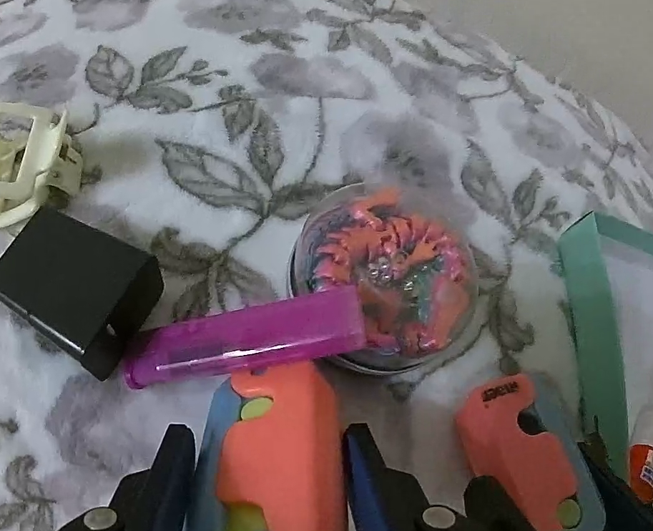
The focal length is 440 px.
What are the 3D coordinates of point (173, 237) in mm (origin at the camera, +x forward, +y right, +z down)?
(166, -60, -12)

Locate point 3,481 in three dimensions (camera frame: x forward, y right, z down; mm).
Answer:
(107, -110, 72)

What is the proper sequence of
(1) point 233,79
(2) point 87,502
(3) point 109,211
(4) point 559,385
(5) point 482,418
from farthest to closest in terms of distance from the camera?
(1) point 233,79, (4) point 559,385, (3) point 109,211, (5) point 482,418, (2) point 87,502

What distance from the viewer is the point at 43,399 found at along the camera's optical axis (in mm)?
125

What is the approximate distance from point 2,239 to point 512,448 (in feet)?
0.694

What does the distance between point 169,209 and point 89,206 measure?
0.035 meters

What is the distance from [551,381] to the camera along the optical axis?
18.6 cm

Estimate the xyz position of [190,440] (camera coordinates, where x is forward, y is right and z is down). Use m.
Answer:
(0.106, -0.036, 0.046)

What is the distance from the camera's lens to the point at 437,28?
0.294m

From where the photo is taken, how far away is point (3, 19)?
205mm

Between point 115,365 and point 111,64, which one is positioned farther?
point 111,64

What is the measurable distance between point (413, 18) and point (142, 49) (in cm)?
19.7

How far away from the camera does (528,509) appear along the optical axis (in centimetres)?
11.5

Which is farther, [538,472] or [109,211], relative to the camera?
[109,211]

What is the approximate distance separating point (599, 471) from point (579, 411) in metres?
0.061

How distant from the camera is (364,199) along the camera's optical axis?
166mm

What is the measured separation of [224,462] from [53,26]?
272 mm

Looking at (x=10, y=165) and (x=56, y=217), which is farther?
(x=10, y=165)

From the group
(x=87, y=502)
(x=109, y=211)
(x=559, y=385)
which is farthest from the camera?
(x=559, y=385)

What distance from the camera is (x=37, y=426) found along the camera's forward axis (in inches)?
4.73

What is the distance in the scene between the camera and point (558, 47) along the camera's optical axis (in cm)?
31.6

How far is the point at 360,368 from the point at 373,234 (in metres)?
0.048

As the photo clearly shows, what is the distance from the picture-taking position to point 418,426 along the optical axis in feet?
0.522
